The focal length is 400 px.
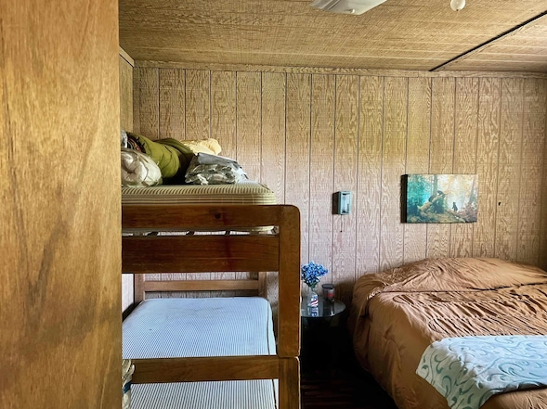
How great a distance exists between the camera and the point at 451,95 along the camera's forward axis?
316 cm

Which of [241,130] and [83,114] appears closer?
[83,114]

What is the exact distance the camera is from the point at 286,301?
3.73 ft

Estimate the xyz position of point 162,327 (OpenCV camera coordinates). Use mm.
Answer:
(-654, 725, 2372)

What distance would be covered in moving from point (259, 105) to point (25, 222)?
9.11 ft

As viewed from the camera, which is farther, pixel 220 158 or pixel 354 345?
pixel 354 345

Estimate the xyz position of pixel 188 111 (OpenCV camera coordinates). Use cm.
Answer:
(-63, -70, 300)

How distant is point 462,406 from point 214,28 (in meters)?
2.20

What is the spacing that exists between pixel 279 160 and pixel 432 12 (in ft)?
4.87

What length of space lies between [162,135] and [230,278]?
1201 mm

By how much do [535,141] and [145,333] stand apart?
3.28m

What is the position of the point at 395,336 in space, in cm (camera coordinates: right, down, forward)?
(72, 78, 237)

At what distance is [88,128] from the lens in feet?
1.68

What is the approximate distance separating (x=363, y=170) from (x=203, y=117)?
1.30 m

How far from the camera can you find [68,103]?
1.51 ft

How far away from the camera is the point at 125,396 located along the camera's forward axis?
1.05 m

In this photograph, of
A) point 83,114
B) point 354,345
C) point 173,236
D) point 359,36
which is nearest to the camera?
point 83,114

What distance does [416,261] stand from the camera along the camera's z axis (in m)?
3.23

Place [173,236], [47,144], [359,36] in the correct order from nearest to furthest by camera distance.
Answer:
[47,144] → [173,236] → [359,36]

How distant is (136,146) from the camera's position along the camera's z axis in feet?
5.67

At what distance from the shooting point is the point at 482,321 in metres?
2.31

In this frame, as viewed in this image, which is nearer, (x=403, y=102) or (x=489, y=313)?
(x=489, y=313)

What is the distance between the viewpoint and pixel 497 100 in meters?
3.19
